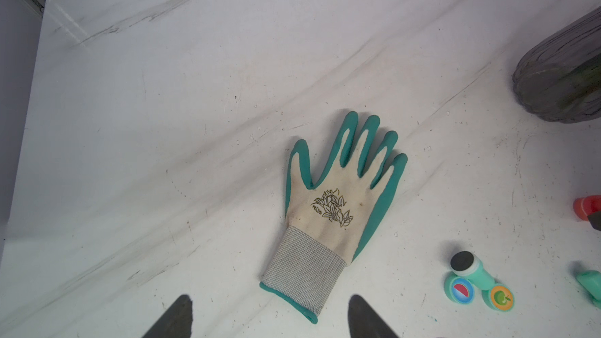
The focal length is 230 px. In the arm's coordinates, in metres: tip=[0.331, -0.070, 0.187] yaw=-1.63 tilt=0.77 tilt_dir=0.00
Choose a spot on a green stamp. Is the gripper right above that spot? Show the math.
Green stamp: pixel (471, 267)
Spot straight below the gripper: (280, 276)
Error right in the image ≈ 0.190 m
Error up in the image ≈ 0.008 m
Image right, in the arm's axes = (cos(yaw), sin(yaw)) = (cos(-1.63), sin(-1.63)) = (-0.059, -0.998)
Image up, in the arm's axes = (-sin(yaw), cos(yaw)) = (0.998, -0.059)
Move = error right × image right + error up × image up = 0.190 × (-0.059, -0.998) + 0.008 × (0.998, -0.059) = (-0.003, -0.190) m
New position = tip + move = (0.331, -0.070) + (-0.003, -0.190) = (0.328, -0.260) m
Distance to move = √((-0.003)² + (-0.190)²) = 0.190 m
Lined up (within 0.02 m)? 0.190 ≥ 0.02, so no
